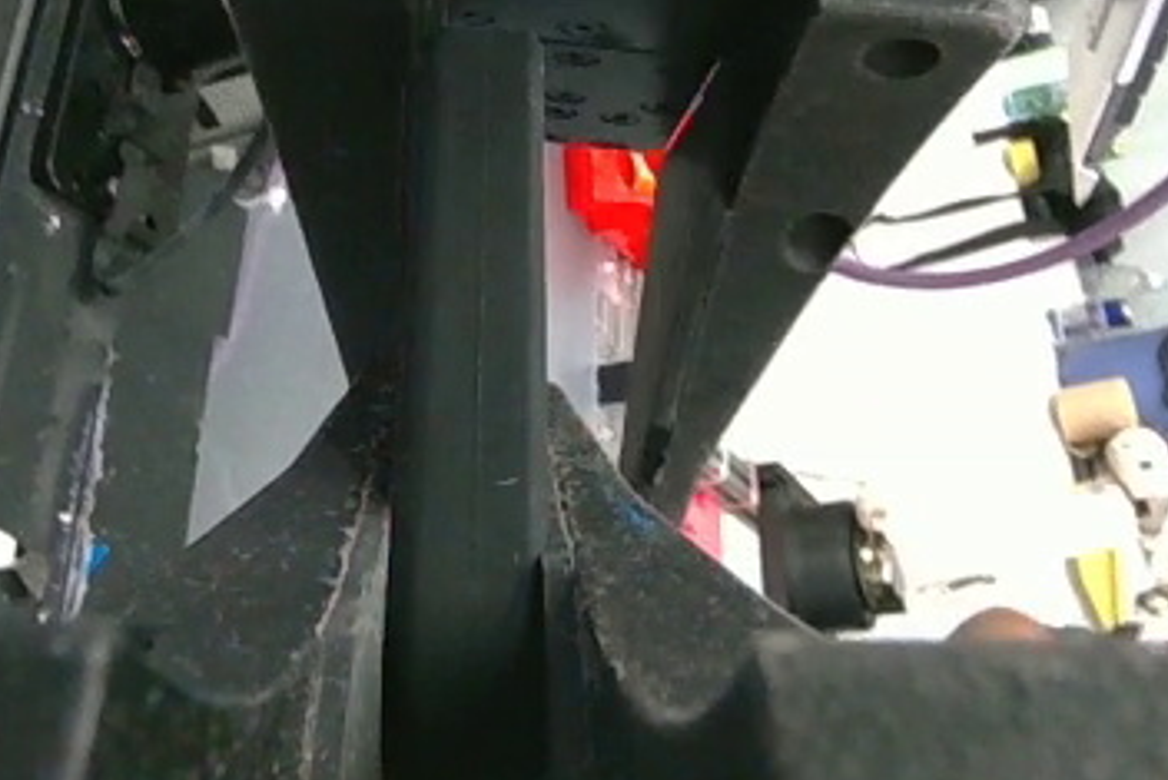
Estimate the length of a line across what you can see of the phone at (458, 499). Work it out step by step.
Physical size: about 1.2 cm
Edge pixels: (397, 497), (553, 503)
Apparent size = sqrt((553 - 397)^2 + (503 - 497)^2) = 156 px
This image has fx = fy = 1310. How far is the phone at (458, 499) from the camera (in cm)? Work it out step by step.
Distance = focal length * physical size / apparent size = 1310 * 1.2 / 156 = 10.1 cm
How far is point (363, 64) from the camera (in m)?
0.142
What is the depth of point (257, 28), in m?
0.139
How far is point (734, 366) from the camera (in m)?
0.174
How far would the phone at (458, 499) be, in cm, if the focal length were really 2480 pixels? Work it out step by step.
Distance = focal length * physical size / apparent size = 2480 * 1.2 / 156 = 19.1 cm
